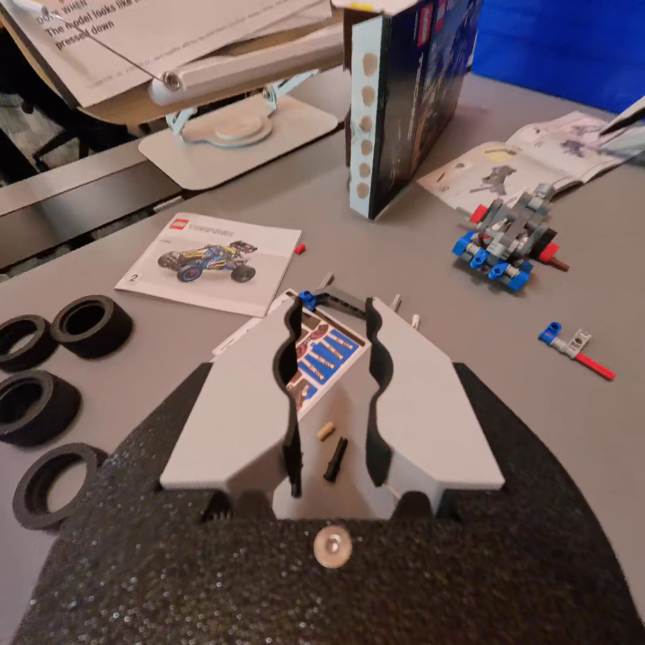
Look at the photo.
Measured from the camera, point (481, 88) is 46 centimeters away.
The Euclidean distance from point (418, 413) to point (594, 546) measures 4 centimeters.
Point (418, 413) has a depth from the camera of 8 centimeters.
Comparing how far point (24, 530) and point (175, 335) are from the camera, the nearer is point (24, 530).
In this image, the depth of point (620, 205) is roughly 29 centimeters.
Going straight from point (620, 205) to point (24, 530) covers 51 centimeters.
Measured point to point, point (22, 140) and point (175, 335) are 292 centimeters apart.
In camera coordinates, point (594, 546) has a depth of 5 centimeters.
